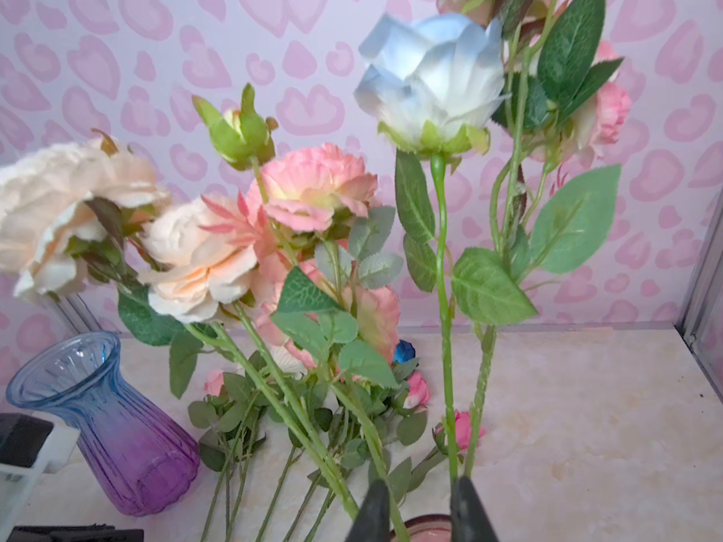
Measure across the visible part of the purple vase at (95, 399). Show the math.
Actual size ≈ 22.9 cm
Edge pixels: (45, 350), (187, 490)
Apparent size = √((187 − 45)² + (490 − 350)²) = 199 px
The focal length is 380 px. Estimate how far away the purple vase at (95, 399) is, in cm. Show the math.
Distance = focal length × actual size ÷ apparent size = 380 × 22.9 ÷ 199 = 43.7 cm
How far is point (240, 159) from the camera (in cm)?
18.6
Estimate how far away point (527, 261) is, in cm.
19.0
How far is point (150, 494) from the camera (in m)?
0.47
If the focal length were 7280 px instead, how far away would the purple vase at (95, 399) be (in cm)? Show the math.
Distance = focal length × actual size ÷ apparent size = 7280 × 22.9 ÷ 199 = 837.7 cm
